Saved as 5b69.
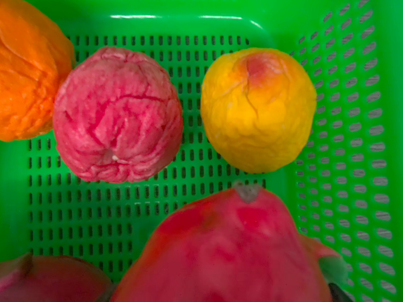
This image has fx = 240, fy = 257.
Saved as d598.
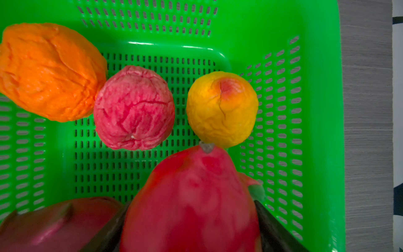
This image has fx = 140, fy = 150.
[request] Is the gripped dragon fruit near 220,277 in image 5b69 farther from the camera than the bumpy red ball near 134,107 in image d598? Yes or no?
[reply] No.
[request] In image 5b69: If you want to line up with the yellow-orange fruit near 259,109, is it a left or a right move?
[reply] Right.
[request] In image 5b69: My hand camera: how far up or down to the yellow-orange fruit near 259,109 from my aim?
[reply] Up 5.5 cm.
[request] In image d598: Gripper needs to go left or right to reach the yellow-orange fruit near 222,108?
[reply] Right.
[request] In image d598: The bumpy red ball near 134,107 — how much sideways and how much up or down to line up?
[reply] Left 4.3 cm; up 5.5 cm.
